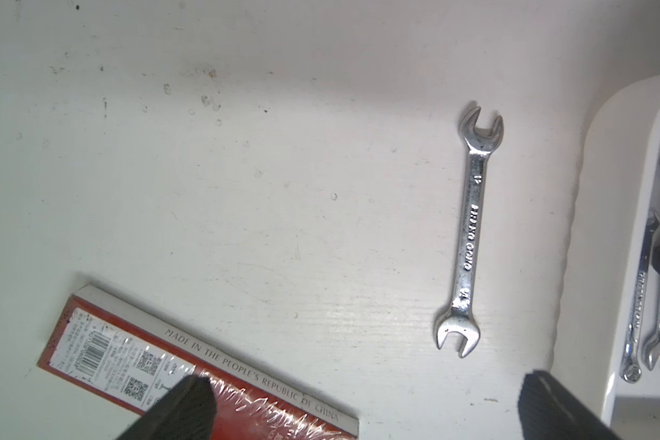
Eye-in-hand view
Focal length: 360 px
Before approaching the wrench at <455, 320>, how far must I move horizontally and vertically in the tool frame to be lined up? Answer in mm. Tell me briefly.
It's 55 millimetres right and 89 millimetres down.
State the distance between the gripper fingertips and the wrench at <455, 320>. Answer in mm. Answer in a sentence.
The distance from the fingertips to the wrench at <455, 320> is 150 millimetres.
